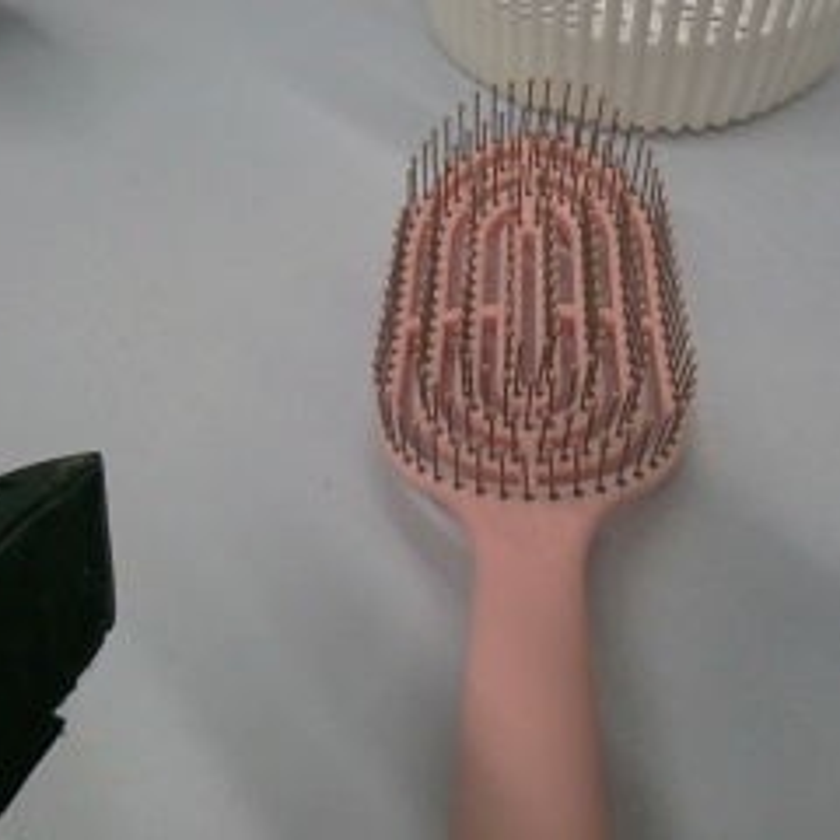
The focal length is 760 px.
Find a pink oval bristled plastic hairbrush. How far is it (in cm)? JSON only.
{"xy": [537, 355], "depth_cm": 18.1}
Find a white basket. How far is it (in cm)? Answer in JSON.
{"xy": [691, 61], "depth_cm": 21.3}
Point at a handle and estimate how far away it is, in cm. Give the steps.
Position in the image: (533, 789)
Edges: (467, 673), (593, 673)
Size in the image = 593 - 467 = 126 px
Actual size ≈ 2.1 cm
Depth = focal length · actual size / size in the image = 760 · 2.1 / 126 = 12.7 cm
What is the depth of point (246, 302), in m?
0.217
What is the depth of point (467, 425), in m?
0.168
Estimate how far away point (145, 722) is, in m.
0.152
